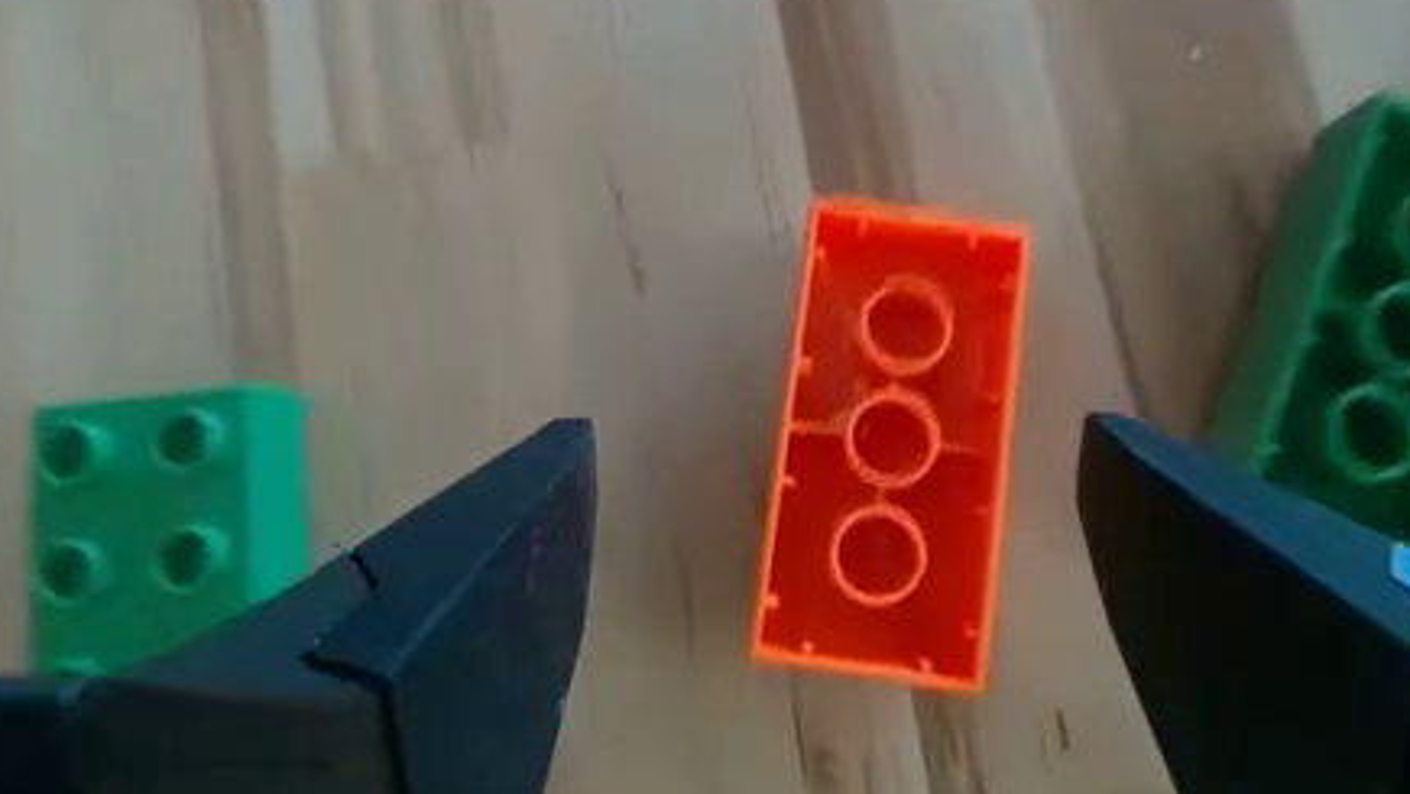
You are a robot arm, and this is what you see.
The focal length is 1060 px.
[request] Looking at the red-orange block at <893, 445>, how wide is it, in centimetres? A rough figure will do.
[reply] 3 cm
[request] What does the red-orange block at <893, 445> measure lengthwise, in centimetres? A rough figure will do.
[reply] 6 cm
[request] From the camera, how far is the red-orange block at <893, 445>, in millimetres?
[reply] 149 mm
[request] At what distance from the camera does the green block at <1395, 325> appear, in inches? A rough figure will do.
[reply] 6 in
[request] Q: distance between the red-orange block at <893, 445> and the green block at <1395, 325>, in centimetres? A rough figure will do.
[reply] 8 cm
